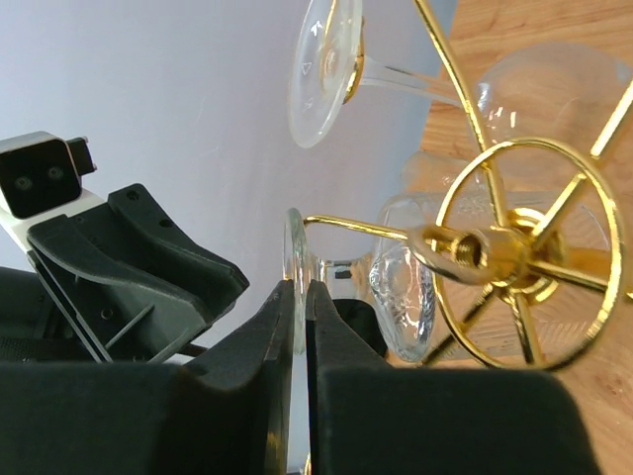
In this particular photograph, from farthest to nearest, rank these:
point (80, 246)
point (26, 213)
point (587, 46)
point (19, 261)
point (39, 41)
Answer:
1. point (19, 261)
2. point (39, 41)
3. point (587, 46)
4. point (26, 213)
5. point (80, 246)

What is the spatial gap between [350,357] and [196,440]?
0.151 ft

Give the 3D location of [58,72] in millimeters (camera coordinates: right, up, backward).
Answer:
(-341, 218, -559)

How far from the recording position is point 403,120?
737 mm

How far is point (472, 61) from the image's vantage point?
601 millimetres

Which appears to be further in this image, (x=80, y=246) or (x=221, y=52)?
(x=221, y=52)

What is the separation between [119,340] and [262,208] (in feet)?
1.656

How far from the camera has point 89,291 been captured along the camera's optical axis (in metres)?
0.221

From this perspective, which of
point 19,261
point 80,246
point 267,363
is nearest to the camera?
point 267,363

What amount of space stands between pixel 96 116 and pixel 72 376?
651 mm

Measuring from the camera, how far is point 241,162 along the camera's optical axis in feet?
2.221

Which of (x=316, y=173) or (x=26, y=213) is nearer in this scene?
(x=26, y=213)

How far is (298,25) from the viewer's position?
0.637m

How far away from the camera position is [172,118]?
0.623 m

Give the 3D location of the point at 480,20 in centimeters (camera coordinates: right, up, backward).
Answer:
(23.1, 30.6, -59.2)

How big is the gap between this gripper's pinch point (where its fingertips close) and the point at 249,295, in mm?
626

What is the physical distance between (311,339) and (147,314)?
139 millimetres

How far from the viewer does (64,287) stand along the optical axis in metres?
0.217

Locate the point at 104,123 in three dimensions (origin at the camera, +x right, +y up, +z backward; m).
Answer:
(-0.298, 0.161, -0.596)

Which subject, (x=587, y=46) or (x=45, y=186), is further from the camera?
(x=587, y=46)

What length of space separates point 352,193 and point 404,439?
0.733 metres

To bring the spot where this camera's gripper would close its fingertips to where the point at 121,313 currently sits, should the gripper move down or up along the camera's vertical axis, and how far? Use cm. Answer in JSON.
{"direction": "down", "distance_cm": 2.1}

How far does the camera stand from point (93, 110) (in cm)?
58.6

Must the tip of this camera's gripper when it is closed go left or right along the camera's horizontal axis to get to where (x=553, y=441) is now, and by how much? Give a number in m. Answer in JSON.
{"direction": "right", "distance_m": 0.022}

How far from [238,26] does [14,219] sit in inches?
18.80

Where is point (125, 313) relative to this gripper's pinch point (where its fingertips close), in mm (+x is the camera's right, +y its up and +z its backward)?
(-94, -20, -70)

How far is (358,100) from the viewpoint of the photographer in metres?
0.701
